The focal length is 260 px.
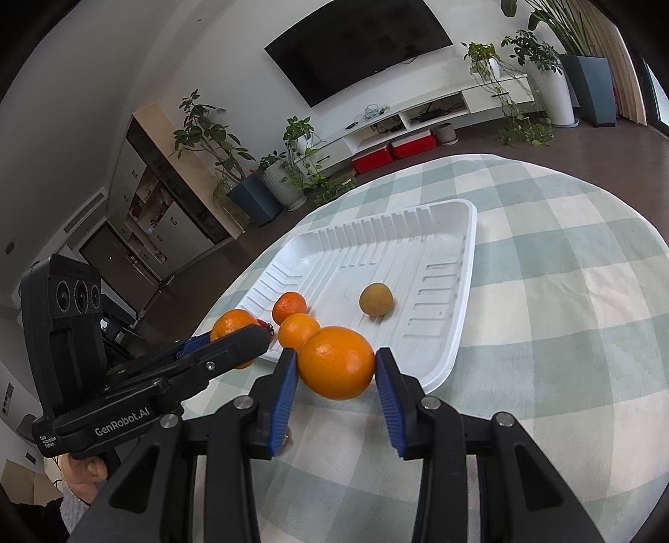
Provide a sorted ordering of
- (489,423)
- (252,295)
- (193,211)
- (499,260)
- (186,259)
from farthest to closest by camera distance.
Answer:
(186,259)
(193,211)
(252,295)
(499,260)
(489,423)

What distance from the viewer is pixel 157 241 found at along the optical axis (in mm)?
3738

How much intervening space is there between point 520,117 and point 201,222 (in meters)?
3.602

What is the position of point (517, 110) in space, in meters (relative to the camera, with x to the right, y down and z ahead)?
(1.229, -1.206, 1.072)

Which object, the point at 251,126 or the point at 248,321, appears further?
the point at 251,126

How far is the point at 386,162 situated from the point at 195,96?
1980mm

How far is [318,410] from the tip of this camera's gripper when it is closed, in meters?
0.084

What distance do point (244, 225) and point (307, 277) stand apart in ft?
9.926

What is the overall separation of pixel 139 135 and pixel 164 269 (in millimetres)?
2927

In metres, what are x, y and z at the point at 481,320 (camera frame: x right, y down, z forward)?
(0.105, 0.023, 0.163)

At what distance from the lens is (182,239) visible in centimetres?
343.9

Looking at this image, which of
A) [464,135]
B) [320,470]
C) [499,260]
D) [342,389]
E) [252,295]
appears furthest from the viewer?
[464,135]

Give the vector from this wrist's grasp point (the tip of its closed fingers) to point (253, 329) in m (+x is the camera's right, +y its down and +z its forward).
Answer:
(-0.048, -0.013, 0.012)

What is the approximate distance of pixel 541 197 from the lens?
19.7 centimetres

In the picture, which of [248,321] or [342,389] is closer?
[342,389]

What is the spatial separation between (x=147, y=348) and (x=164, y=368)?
11.006ft

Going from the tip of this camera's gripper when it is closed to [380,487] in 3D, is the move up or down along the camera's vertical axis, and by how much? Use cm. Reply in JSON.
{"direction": "down", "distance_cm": 8.4}

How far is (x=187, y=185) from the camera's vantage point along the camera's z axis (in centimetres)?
254.2

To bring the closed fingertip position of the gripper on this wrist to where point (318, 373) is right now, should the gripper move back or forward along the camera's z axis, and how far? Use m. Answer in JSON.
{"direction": "back", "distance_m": 0.022}

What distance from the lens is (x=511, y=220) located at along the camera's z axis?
0.668 ft

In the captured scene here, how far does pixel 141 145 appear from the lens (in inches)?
84.93

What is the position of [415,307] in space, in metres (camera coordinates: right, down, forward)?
(0.066, 0.015, 0.205)

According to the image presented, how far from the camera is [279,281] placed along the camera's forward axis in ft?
1.192

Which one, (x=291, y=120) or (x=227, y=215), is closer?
(x=291, y=120)

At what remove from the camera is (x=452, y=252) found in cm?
22.5

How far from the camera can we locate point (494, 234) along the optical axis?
207 mm

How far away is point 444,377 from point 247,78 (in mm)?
2706
